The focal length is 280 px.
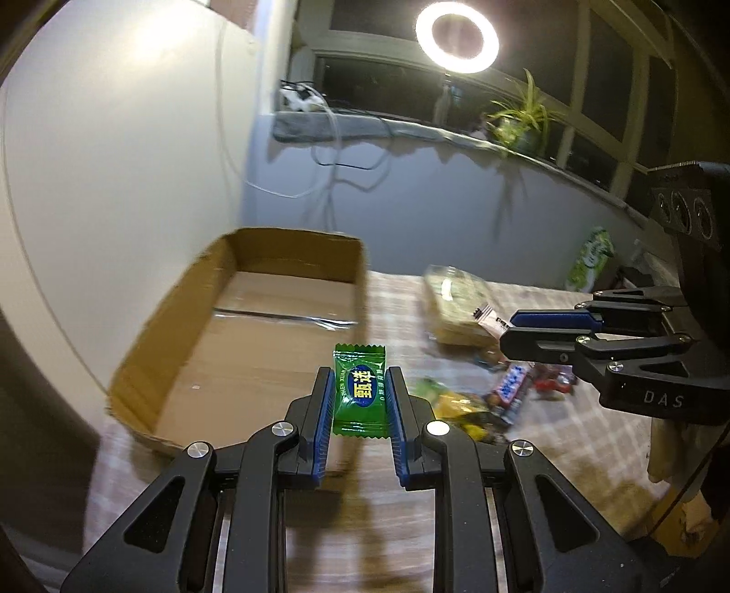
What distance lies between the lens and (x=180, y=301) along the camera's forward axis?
22.4 centimetres

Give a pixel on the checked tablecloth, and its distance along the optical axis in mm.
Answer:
[388,511], 155 mm

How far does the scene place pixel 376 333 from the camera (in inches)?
11.58

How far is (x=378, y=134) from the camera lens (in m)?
0.600

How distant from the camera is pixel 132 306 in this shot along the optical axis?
0.226 m

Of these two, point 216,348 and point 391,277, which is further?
point 391,277

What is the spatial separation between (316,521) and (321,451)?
0.120 metres

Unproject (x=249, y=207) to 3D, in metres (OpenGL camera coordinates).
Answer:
(-0.277, 0.241, -0.643)

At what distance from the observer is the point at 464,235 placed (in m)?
0.786

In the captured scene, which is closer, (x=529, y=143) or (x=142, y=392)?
(x=142, y=392)

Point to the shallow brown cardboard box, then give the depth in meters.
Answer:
(255, 347), 0.254 meters

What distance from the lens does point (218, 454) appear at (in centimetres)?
6.9

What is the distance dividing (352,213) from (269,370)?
0.585 metres

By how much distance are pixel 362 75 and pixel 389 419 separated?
1515 millimetres

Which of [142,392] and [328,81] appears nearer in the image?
[142,392]

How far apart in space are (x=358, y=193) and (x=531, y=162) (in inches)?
20.87

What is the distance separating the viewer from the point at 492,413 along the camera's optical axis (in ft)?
0.700

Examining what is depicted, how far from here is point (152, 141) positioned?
208mm

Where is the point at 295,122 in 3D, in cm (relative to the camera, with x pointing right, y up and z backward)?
(-15.3, 43.5, -56.1)
